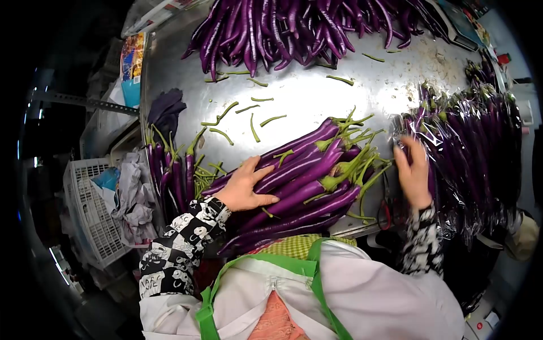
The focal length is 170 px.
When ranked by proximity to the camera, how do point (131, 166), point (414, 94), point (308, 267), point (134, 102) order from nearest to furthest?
1. point (308, 267)
2. point (414, 94)
3. point (131, 166)
4. point (134, 102)

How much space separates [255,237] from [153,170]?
0.46 m

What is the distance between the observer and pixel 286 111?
467 millimetres

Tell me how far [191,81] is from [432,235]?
808mm

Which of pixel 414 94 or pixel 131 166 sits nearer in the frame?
pixel 414 94

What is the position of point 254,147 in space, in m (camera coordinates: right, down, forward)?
(-0.074, -0.062, 0.483)

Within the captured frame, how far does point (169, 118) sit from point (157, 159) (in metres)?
0.15

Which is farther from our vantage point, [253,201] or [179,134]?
[179,134]

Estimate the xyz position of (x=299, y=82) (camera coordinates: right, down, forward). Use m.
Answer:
(0.052, -0.249, 0.454)

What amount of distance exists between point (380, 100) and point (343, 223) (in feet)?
1.27

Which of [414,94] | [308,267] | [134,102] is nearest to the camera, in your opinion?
[308,267]

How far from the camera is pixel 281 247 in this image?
0.965ft

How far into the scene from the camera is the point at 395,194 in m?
0.44

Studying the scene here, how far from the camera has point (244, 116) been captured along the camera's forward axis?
18.87 inches

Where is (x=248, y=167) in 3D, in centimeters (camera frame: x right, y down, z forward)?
(-7.8, -0.4, 41.0)

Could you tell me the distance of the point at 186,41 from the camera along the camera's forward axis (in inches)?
18.19

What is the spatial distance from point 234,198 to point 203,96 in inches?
14.51

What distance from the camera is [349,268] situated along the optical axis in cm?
18.5

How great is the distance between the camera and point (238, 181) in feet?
1.20

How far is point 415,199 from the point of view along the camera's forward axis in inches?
10.33

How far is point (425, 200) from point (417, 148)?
108 mm

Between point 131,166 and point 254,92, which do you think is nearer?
point 254,92

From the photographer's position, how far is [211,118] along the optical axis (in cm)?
48.8
